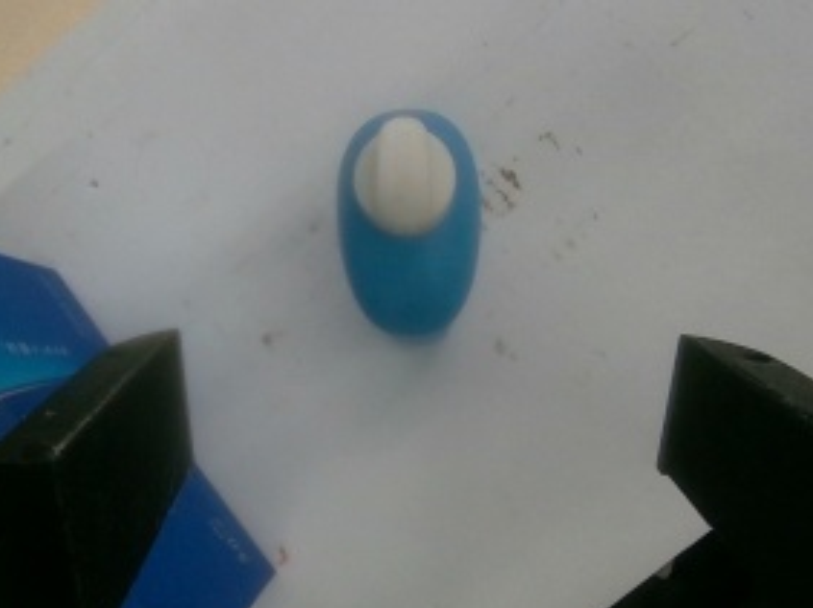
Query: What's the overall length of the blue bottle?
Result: 8.2 cm.
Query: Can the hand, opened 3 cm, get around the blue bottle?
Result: No.
